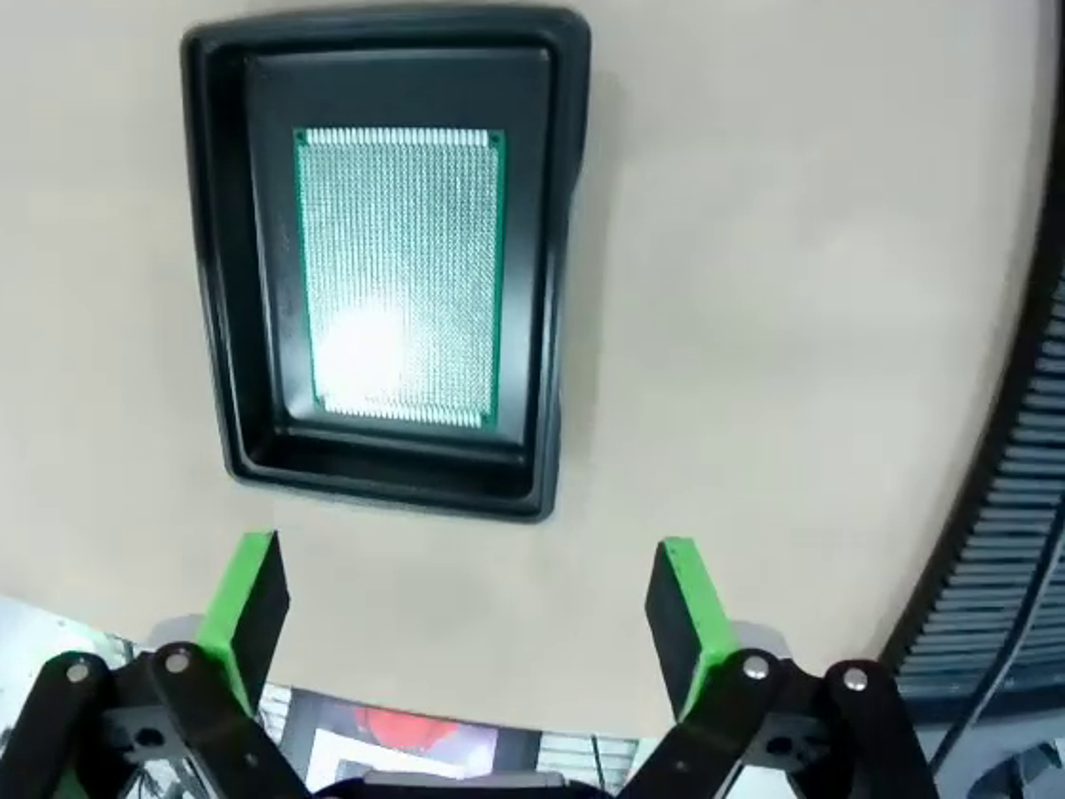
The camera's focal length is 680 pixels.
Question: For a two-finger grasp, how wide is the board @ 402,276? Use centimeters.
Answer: 7.9 centimeters

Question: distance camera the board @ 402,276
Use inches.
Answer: 10.3 inches

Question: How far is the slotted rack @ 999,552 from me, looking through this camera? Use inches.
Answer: 9.2 inches

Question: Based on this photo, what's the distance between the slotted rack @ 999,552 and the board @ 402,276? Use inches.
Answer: 11.7 inches

